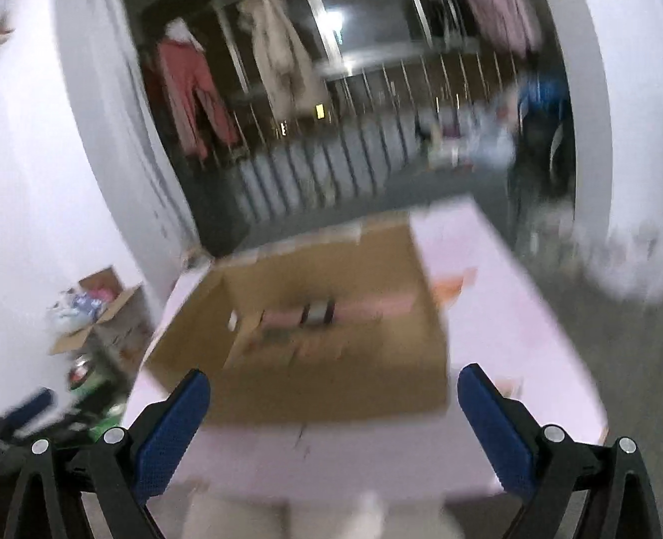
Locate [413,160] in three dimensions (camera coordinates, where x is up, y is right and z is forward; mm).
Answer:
(526, 394, 1387)

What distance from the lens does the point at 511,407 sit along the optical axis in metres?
0.07

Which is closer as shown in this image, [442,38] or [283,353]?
[283,353]

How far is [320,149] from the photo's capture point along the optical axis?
227.7 centimetres

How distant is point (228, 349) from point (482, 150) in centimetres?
117.6

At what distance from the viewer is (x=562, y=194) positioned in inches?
52.11

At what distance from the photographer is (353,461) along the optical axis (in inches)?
9.57

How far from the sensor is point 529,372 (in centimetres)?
25.5

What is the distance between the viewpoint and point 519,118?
4.025 ft

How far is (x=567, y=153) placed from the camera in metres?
1.22

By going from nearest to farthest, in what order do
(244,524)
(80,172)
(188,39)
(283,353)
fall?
(244,524), (283,353), (80,172), (188,39)

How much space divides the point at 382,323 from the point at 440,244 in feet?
0.68

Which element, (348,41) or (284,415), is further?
(348,41)

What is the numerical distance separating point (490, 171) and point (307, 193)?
1671mm

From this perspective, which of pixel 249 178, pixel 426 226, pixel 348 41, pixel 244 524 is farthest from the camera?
pixel 249 178

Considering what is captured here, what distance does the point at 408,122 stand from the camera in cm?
208.5

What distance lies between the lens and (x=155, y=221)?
4.499 ft

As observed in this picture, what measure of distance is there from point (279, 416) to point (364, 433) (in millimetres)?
84

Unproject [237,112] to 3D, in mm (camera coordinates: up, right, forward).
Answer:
(1230, -727, 2112)

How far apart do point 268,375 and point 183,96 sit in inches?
77.45

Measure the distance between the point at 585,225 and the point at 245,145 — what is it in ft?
7.70

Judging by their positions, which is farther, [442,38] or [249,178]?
[249,178]

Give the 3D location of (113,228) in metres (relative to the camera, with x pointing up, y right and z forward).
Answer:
(0.197, -0.972, 1.119)
